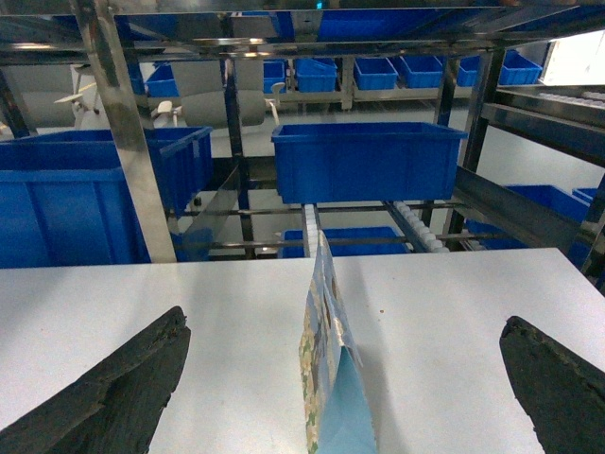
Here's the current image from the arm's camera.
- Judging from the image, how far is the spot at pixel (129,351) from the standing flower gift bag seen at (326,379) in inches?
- About 8.4 in
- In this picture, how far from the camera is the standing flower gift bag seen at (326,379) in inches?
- About 10.7 in
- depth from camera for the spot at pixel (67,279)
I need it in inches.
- About 20.3 in
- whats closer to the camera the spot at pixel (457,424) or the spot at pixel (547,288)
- The spot at pixel (457,424)
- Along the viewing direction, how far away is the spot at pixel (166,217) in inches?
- About 20.0 in
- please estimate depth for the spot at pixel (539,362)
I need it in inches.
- About 3.4 in
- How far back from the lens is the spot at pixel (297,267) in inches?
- About 20.8 in
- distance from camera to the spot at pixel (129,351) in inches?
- About 3.1 in
